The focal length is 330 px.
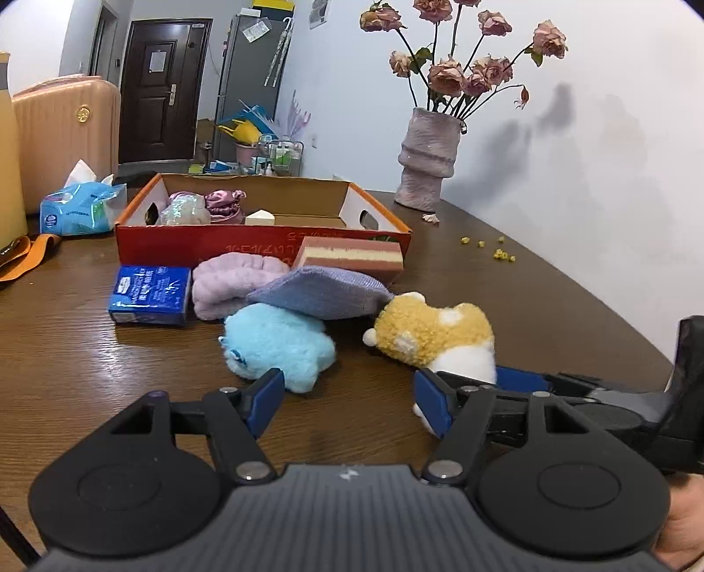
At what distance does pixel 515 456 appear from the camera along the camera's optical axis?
59 mm

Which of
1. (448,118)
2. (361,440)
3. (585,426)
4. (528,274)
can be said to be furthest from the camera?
(448,118)

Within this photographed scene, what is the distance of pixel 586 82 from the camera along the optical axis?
18.54 inches

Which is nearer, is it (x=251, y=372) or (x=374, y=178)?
(x=251, y=372)

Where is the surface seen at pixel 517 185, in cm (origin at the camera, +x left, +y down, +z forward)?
(-41.6, -26.9, 71.7)

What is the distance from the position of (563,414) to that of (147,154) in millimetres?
5009

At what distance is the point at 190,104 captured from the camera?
3.554 m

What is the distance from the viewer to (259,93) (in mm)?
2539

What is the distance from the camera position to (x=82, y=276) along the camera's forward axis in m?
0.287

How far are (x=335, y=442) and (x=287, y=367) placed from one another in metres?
0.062

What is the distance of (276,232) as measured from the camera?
1.045 ft

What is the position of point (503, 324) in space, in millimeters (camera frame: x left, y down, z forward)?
(-191, 40, 381)

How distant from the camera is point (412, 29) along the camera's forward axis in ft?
3.141

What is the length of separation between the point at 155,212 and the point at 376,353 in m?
0.339

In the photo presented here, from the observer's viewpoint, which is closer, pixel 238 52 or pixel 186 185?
pixel 186 185

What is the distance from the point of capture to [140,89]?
309.0 cm

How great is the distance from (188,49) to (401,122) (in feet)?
13.186

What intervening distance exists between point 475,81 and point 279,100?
8.534 ft

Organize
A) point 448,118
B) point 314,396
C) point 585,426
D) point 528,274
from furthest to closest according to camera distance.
point 448,118, point 528,274, point 314,396, point 585,426

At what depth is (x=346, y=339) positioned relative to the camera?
302 millimetres

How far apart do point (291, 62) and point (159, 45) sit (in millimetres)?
2464

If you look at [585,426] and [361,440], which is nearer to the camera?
[585,426]

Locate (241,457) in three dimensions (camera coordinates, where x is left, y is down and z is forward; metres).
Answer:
(0.024, 0.036, 0.063)
